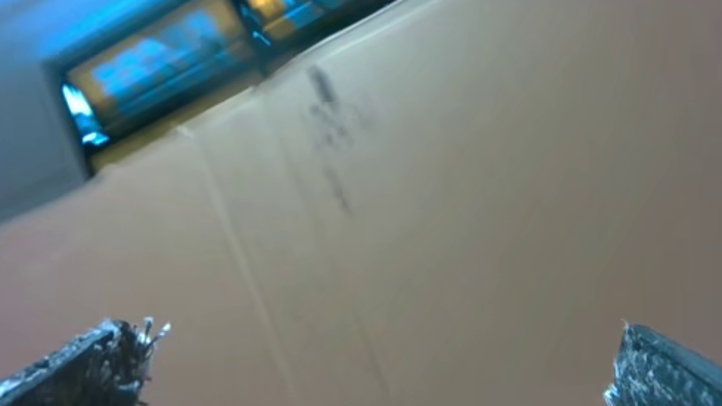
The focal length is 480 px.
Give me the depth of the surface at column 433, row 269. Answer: 69.4 cm
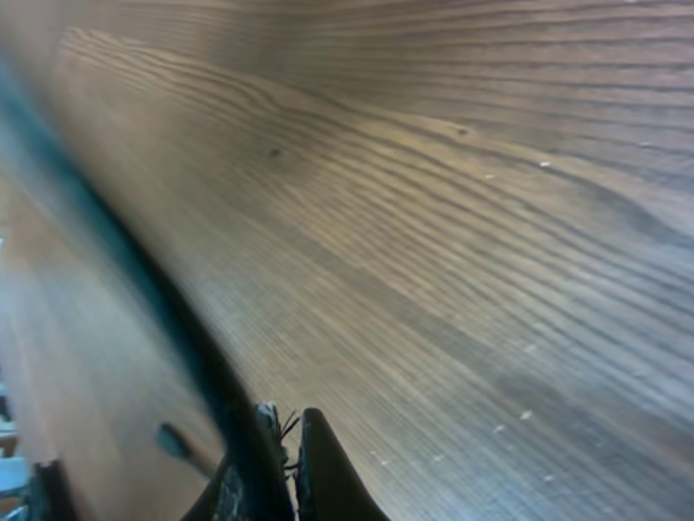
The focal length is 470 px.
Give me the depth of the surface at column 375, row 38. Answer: 23.5 cm
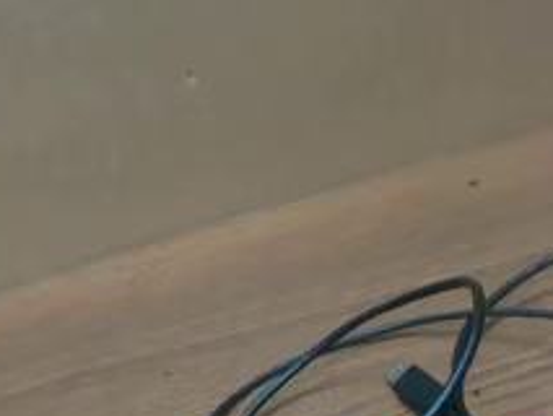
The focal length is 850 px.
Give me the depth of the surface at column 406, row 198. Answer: 58.9 cm
